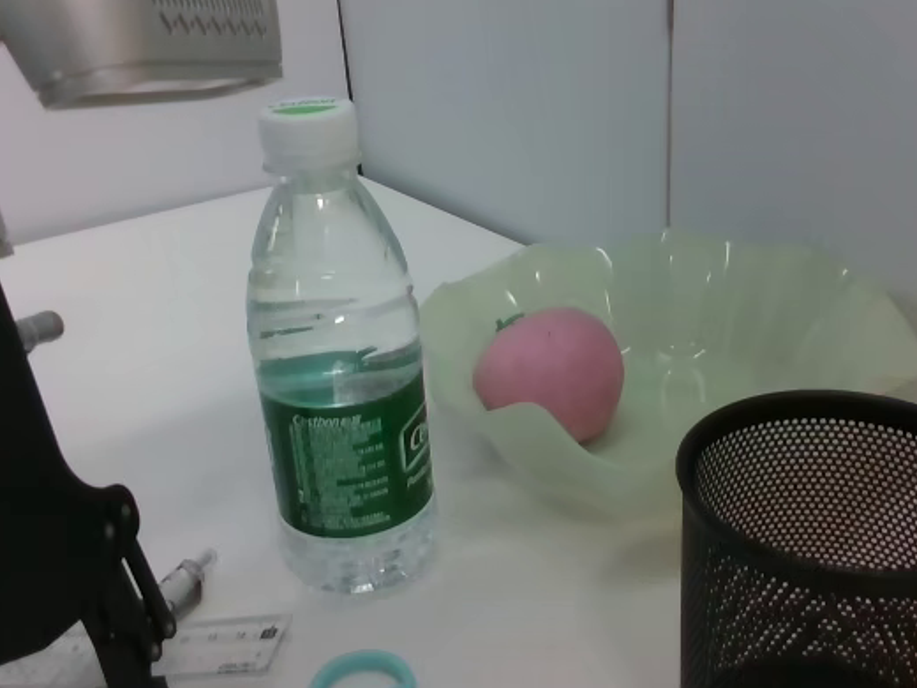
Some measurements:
| the bottle at (330,300) max extent (inches) | 7 |
| the bottle at (330,300) measured width (inches) | 2 |
| direct distance the bottle at (330,300)–the pale green fruit plate at (718,321) (inches) | 10 |
